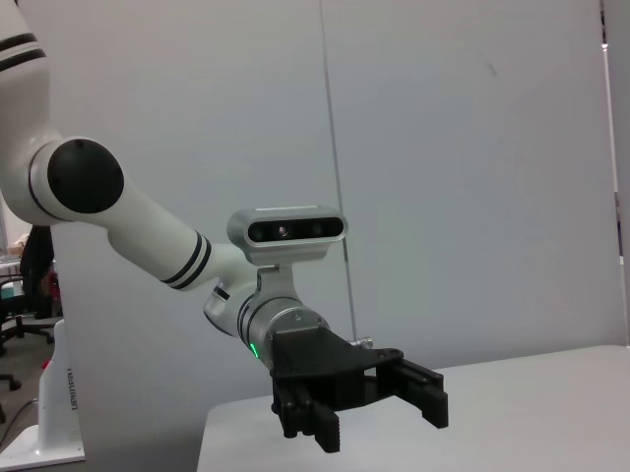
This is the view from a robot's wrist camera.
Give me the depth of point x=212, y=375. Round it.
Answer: 0.84 m.
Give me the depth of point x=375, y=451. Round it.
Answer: 0.63 m.
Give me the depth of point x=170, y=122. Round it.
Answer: 0.81 m.
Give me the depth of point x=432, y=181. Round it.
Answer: 0.86 m.
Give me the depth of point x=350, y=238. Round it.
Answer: 0.85 m.
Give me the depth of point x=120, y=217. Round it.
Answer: 0.46 m.
